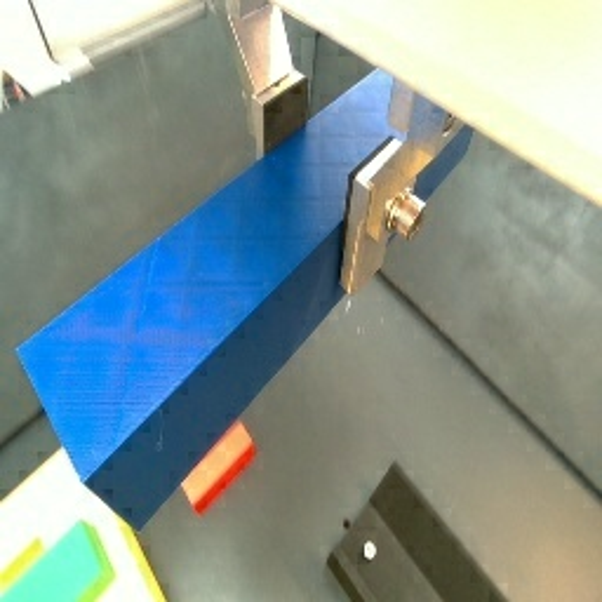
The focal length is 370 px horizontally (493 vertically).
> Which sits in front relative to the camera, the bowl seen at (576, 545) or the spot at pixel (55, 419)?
I can't answer that: there isn't a bowl in the photo.
